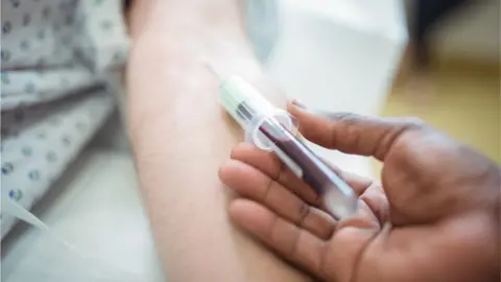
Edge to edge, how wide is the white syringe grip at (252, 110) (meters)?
0.020
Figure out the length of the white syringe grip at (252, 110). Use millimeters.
50
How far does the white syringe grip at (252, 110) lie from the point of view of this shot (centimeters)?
56.3
